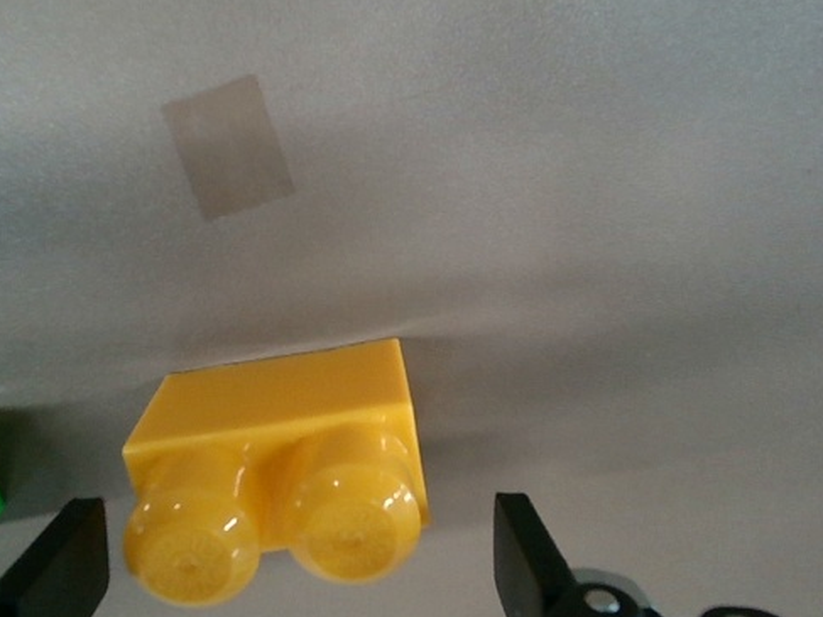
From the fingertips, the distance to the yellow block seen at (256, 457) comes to 1.4 in.
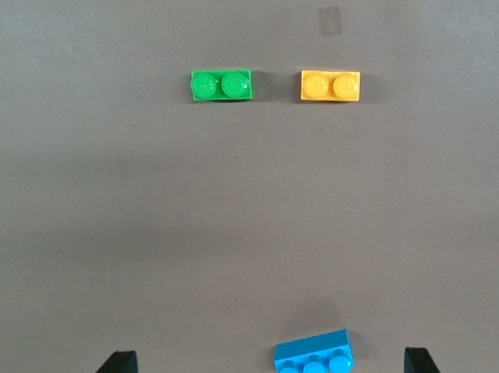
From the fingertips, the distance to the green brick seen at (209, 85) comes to 14.0 in.
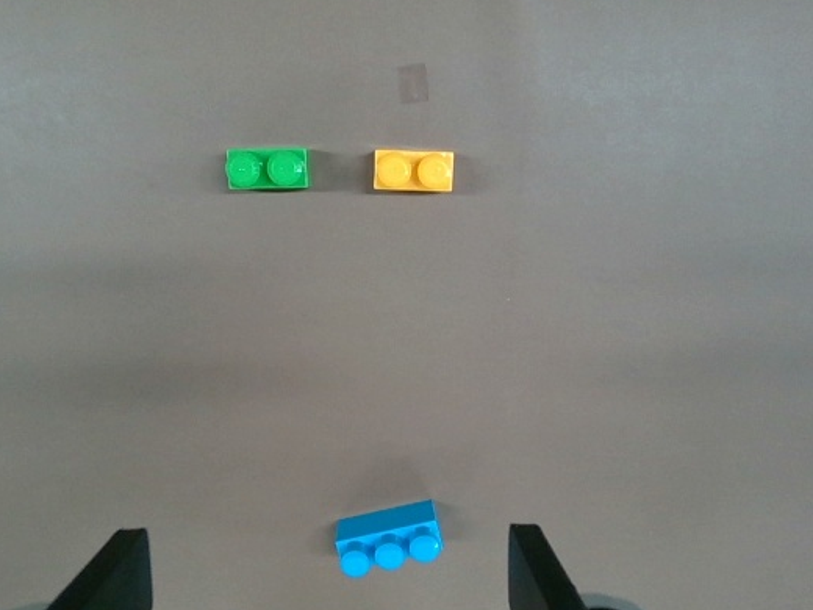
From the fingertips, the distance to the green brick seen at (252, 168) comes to 14.0 in.
